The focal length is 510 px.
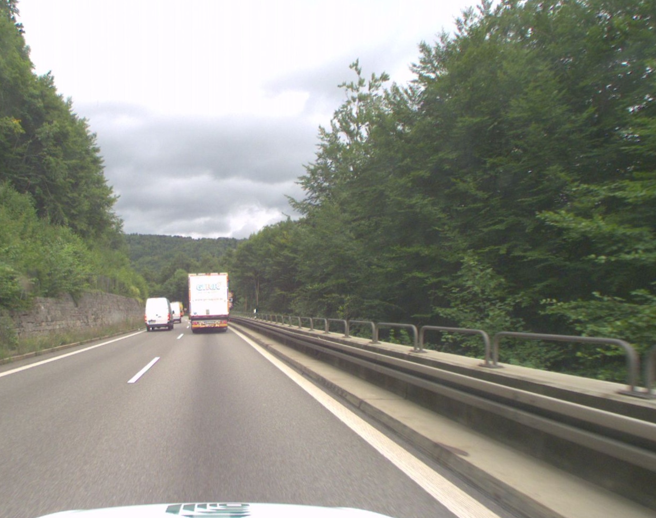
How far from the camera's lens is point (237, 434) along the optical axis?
19.5 feet

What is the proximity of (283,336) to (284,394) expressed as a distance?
35.3 ft

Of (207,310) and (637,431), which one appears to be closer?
(637,431)

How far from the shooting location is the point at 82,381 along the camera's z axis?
984 cm

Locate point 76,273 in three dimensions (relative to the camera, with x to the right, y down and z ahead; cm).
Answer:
(-1487, 71, 2790)

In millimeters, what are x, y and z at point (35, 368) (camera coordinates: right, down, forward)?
(-7861, 2876, 12216)

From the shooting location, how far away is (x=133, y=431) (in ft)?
19.7

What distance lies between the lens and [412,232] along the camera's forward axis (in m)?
24.4

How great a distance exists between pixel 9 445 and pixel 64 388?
442cm

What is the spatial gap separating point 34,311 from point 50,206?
2227 cm

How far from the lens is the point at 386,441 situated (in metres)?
6.04

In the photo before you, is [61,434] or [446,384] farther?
[446,384]

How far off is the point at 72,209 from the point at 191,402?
42159 mm

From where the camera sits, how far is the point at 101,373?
11278 millimetres

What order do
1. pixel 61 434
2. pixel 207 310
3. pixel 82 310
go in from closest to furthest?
pixel 61 434 < pixel 82 310 < pixel 207 310

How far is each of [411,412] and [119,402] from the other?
14.9 feet

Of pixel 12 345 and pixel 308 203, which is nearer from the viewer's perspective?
pixel 12 345

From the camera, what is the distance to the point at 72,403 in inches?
299

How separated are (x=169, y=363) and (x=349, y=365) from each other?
5.89 metres

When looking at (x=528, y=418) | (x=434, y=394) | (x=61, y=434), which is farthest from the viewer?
(x=434, y=394)

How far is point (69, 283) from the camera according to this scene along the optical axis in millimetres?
27197

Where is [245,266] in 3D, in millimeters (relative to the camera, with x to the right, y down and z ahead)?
(-10989, 914, 65928)

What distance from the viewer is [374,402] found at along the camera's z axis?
760 centimetres
